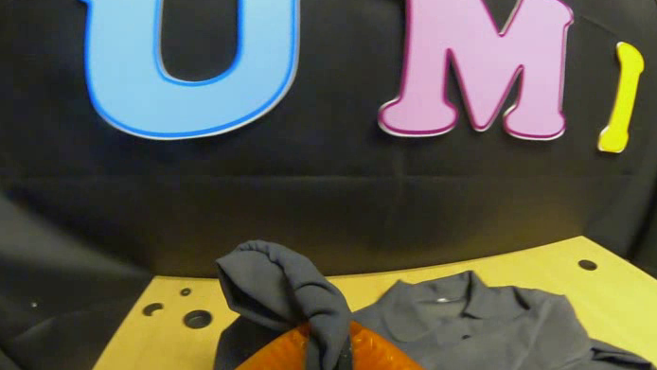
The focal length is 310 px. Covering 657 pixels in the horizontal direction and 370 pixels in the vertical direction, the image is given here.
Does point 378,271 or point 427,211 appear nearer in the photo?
point 427,211

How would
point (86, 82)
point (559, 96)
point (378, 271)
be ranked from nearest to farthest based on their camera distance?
point (86, 82)
point (559, 96)
point (378, 271)

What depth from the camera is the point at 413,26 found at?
34.1cm

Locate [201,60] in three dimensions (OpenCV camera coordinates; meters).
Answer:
(-0.160, -0.179, 0.328)

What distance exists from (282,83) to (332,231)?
27.2 cm

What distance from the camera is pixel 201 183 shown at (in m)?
0.408

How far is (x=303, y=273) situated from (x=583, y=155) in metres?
0.650

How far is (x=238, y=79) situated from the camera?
0.345 m

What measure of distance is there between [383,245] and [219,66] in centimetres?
41.6

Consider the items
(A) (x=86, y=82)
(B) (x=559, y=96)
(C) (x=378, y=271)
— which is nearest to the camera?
(A) (x=86, y=82)

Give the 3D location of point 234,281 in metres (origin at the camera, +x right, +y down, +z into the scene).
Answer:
(-0.053, 0.062, 0.158)

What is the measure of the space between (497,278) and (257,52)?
612 millimetres

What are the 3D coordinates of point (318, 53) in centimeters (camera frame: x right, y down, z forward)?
(-1.3, -18.9, 35.1)

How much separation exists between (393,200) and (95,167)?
0.471m

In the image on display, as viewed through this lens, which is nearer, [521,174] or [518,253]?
[521,174]

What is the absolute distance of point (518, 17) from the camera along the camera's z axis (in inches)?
13.22

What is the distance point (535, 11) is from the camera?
1.085 ft

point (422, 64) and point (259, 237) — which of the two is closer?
point (422, 64)

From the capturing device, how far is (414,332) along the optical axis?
0.396m

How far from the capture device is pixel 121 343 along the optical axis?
338 millimetres

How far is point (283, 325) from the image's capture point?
14.5 centimetres

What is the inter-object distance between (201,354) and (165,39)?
49.6 cm

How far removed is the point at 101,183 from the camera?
1.230 ft
